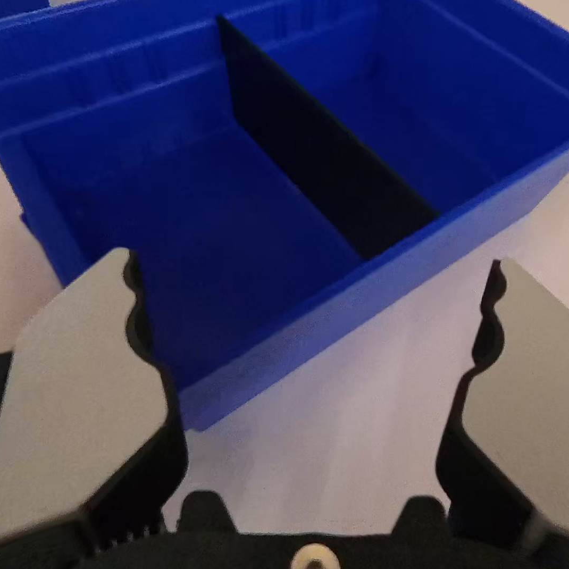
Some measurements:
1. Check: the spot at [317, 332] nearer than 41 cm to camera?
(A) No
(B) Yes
(B)
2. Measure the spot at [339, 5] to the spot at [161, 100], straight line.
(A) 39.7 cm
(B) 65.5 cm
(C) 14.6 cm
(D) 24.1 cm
(C)
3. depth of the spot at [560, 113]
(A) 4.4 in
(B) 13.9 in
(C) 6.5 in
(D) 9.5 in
(D)
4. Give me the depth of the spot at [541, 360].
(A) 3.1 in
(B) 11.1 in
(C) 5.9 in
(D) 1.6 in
(A)
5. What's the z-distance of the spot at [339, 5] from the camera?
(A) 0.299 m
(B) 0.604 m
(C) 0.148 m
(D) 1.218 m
(A)
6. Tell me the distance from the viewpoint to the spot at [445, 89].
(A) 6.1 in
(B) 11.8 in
(B)
